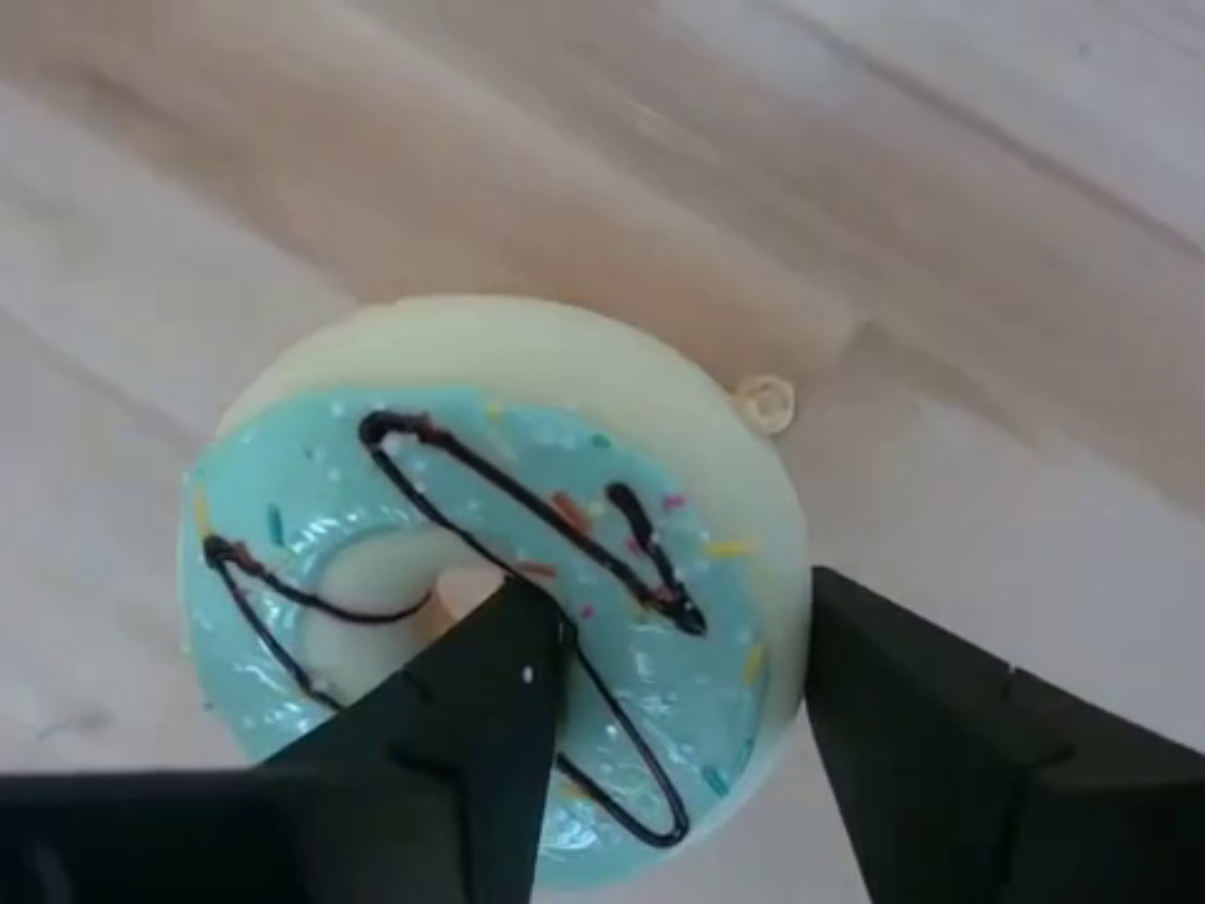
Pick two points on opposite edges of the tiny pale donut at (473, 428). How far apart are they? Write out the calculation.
Real size ≈ 7.3 cm
Opposite edges: (217, 441), (796, 701)
Apparent size = sqrt((796 - 217)^2 + (701 - 441)^2) = 635 px
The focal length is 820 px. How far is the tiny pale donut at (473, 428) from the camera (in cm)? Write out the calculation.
Depth = focal length * real size / apparent size = 820 * 7.3 / 635 = 9.4 cm
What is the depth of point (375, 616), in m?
0.097
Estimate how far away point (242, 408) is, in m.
0.094
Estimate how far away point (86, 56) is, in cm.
14.8
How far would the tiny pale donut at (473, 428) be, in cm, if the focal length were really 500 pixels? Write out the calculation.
Depth = focal length * real size / apparent size = 500 * 7.3 / 635 = 5.7 cm
